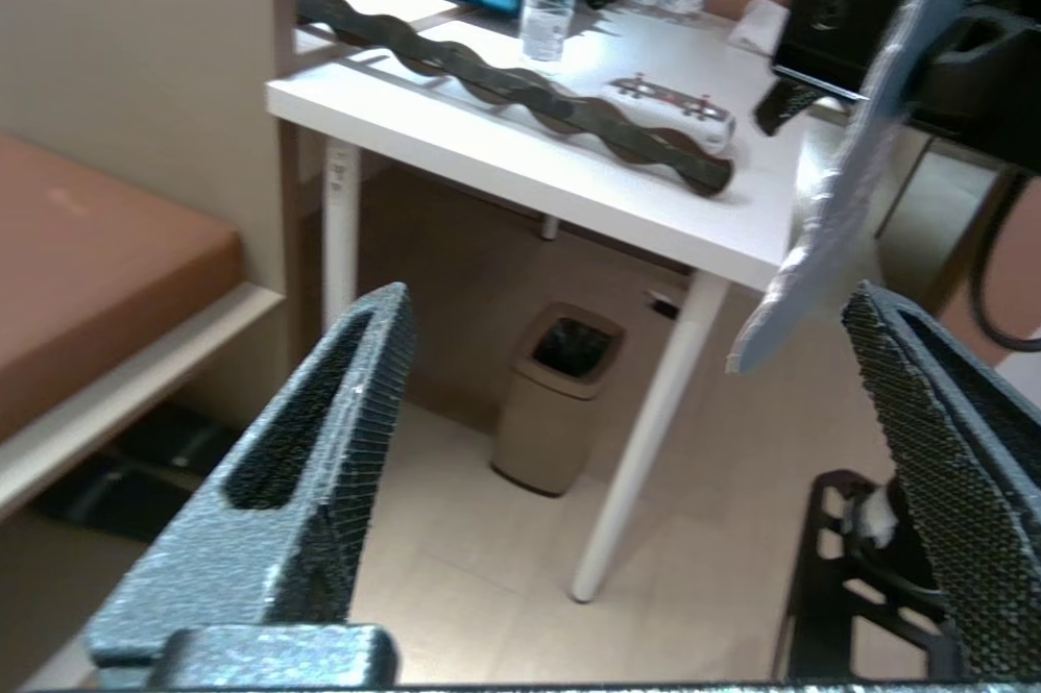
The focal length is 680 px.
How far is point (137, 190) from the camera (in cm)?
84.5
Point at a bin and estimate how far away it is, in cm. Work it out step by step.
Pixel: (570, 342)
Endpoints: (526, 488), (580, 309)
Span in the image = √((580 − 526)² + (488 − 309)²) = 187 px
Real span ≈ 34.6 cm
Depth = focal length × real span / span in the image = 680 × 34.6 / 187 = 125.8 cm
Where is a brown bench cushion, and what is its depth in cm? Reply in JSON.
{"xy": [59, 264], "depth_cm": 70.2}
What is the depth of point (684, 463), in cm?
141.9
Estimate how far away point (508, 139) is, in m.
0.736
